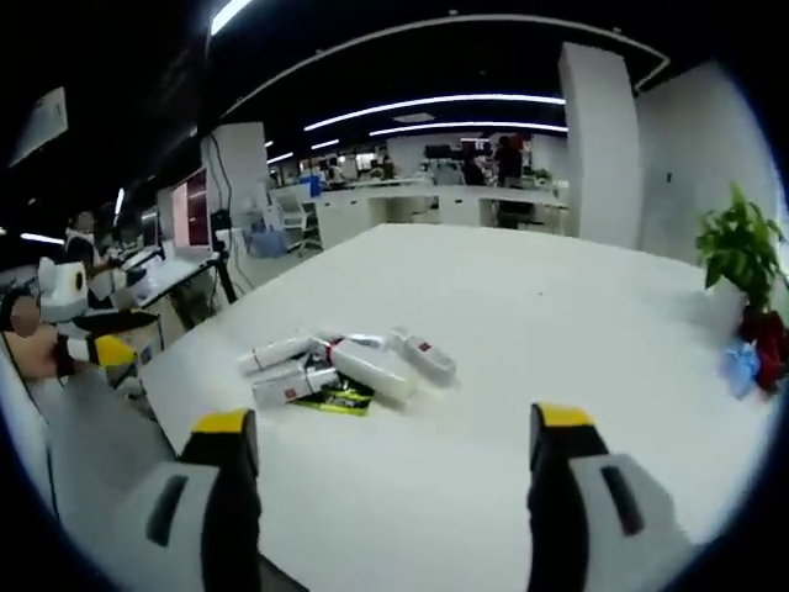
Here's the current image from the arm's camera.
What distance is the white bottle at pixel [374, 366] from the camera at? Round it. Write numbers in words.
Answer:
Thirty-one centimetres.
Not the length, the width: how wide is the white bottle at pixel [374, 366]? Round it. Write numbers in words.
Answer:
Five centimetres.
